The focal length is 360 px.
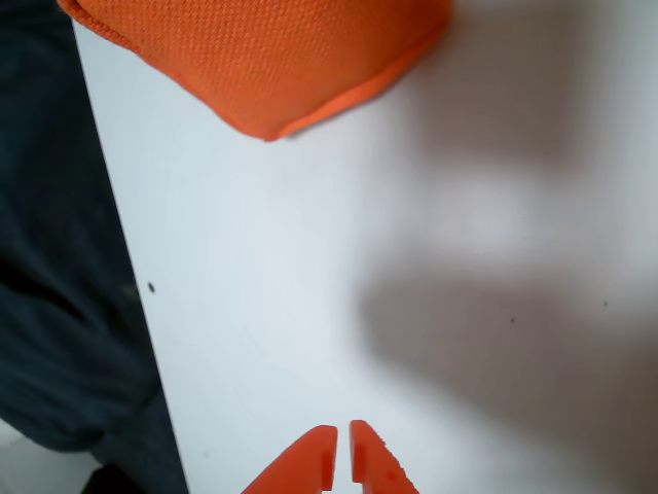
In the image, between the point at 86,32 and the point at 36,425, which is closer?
the point at 86,32

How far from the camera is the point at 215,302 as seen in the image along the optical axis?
0.708 feet

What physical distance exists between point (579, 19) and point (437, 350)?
11.1 cm

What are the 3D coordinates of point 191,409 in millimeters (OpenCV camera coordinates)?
(-110, 128, 293)

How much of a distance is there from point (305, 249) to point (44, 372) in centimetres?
50.5

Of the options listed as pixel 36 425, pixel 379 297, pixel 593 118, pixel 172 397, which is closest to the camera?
pixel 593 118

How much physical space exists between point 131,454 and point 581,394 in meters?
0.93

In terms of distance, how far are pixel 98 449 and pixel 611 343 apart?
45.36 inches

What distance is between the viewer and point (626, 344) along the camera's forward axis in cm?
10.4

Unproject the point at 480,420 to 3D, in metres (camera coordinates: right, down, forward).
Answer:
(0.060, 0.066, 0.141)

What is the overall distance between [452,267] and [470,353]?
3.5 cm

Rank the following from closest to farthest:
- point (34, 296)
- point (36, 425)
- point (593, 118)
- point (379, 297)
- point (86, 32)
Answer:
point (593, 118) → point (379, 297) → point (86, 32) → point (34, 296) → point (36, 425)

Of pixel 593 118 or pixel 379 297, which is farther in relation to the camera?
pixel 379 297

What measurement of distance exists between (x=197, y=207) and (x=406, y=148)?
121mm

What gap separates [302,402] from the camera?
20.3 centimetres

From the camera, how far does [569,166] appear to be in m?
0.10

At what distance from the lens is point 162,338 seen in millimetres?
275

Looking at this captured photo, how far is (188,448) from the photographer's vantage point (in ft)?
1.08

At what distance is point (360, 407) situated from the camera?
0.18 metres

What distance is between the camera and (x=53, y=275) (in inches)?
15.21

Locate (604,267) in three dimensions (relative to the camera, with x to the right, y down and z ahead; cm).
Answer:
(7.8, 0.4, 10.0)

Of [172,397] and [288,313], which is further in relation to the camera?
[172,397]

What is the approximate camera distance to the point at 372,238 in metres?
0.14
